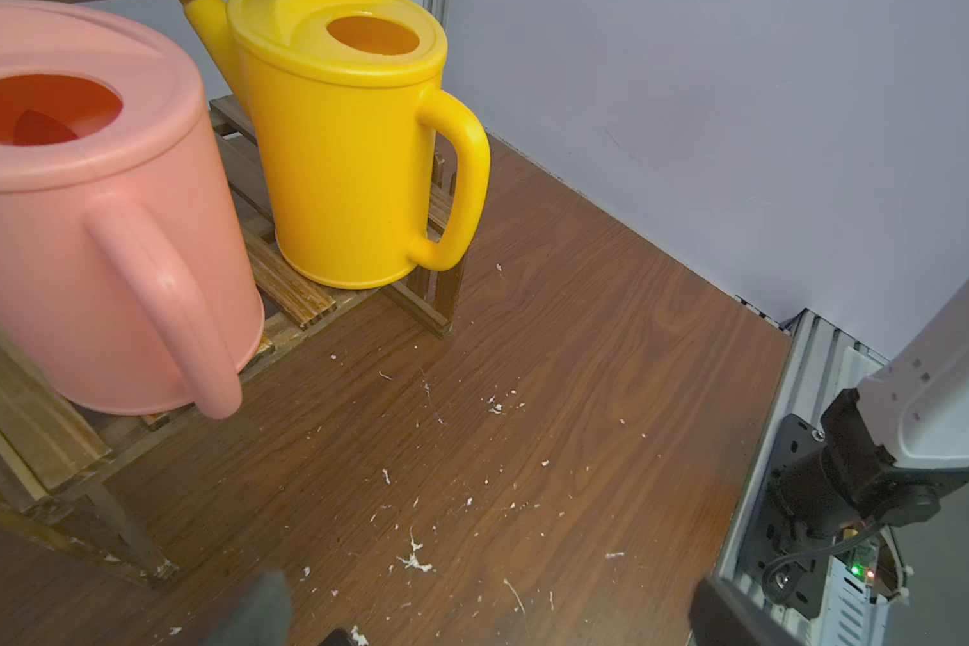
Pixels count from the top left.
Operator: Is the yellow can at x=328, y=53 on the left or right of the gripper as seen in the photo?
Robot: left
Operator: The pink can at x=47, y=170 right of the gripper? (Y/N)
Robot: N
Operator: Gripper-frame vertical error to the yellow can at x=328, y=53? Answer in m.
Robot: 0.105 m up
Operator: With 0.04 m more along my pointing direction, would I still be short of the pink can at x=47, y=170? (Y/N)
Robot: Y
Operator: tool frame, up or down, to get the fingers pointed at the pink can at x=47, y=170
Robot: up
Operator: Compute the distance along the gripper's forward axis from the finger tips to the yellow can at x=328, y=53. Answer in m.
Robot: around 0.155 m
